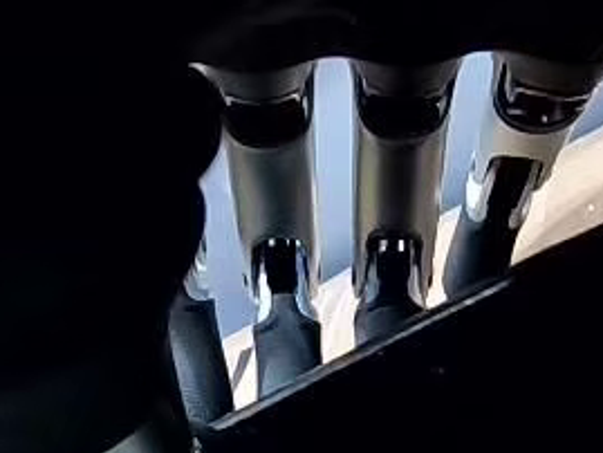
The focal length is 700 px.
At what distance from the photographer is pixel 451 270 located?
0.153 m

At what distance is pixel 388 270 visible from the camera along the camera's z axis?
0.483ft

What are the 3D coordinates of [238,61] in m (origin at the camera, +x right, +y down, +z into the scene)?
(-0.009, -0.022, 0.109)

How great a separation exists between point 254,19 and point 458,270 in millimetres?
96

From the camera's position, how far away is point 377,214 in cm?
14.3

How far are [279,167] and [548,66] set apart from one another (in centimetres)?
5.3

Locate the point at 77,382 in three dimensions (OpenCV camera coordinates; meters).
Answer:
(-0.024, 0.016, 0.074)

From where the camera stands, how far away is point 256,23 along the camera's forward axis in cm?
6.7

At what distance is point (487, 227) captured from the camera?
14.4cm

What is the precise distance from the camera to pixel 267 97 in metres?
0.126

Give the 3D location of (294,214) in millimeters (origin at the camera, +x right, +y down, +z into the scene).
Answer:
(-1, -2, 147)

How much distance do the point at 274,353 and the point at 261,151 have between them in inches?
1.60

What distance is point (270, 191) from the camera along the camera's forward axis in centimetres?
14.2

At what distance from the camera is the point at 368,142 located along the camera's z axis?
0.135m

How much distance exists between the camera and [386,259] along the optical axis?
0.484 feet
